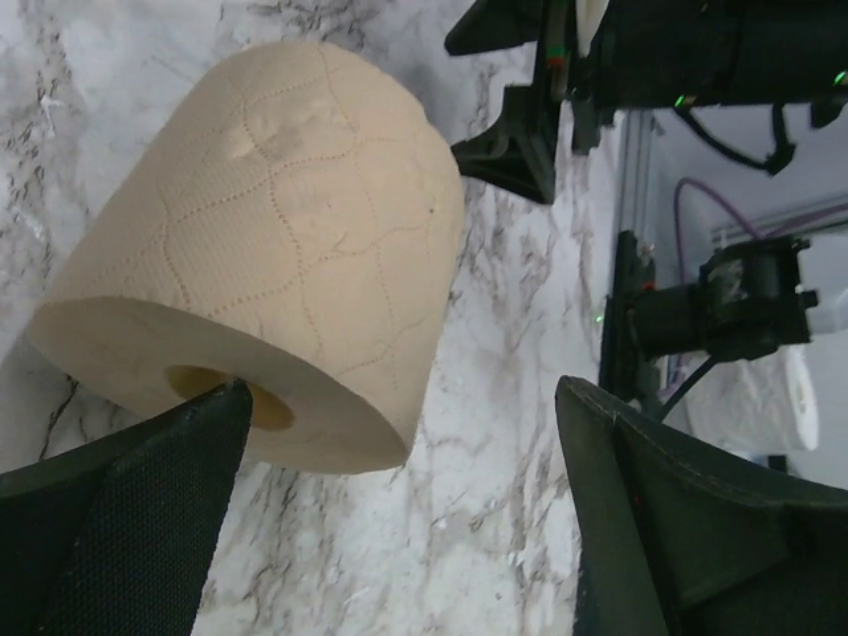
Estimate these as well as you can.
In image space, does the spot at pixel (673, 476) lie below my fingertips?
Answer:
Yes
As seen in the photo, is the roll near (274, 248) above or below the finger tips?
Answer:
Above
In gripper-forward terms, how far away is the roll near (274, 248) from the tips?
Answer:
0.010m
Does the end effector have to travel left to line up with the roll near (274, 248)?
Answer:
Yes
